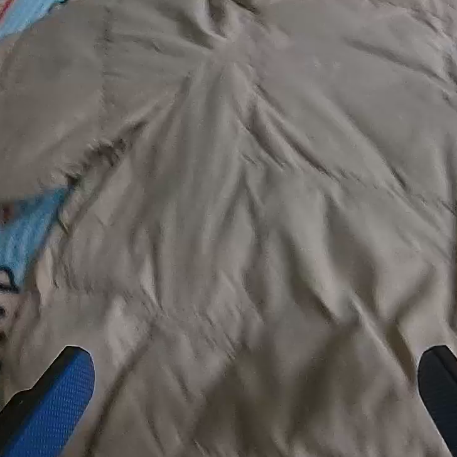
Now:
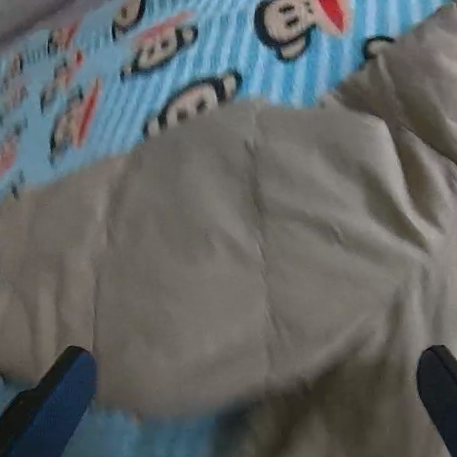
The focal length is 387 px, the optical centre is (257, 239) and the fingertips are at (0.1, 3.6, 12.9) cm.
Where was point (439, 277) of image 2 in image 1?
[219, 64]
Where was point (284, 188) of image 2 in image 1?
[126, 26]
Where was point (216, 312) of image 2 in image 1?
[68, 103]
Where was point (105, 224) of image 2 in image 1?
out of view
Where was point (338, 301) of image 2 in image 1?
[149, 82]
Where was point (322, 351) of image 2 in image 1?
[134, 114]
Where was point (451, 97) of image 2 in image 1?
out of view
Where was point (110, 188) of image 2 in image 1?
[4, 54]
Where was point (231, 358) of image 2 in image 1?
[74, 133]
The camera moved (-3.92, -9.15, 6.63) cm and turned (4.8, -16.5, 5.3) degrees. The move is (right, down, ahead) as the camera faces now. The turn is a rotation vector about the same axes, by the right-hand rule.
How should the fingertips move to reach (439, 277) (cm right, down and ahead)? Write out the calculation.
In image 1: (219, 64)
Lens distortion: too large to triangulate
Depth by eye ≈ 13.4 cm
Right of the camera ≈ 6.9 cm
Down from the camera ≈ 1.4 cm
From the fingertips = (right, down, depth) − fingertips = (6.9, 1.4, 13.4) − (0.1, 3.6, 12.9) = (6.8, -2.2, 0.5) cm
If I closed now, would that point be between the fingertips? no
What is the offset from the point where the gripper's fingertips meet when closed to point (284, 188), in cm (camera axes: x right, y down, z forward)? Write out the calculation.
In image 1: (126, 26)
Lens distortion: too large to triangulate
Depth by eye ≈ 17.2 cm
Right of the camera = (x − centre x) × depth / focal length = (284 − 257) × 17.2 / 387 = 1.2 cm
Down from the camera = (y − centre y) × depth / focal length = (188 − 239) × 17.2 / 387 = -2.3 cm
From the fingertips = (right, down, depth) − fingertips = (1.2, -2.3, 17.2) − (0.1, 3.6, 12.9) = (1.1, -5.9, 4.3) cm
If I closed now, would that point be between the fingertips? no
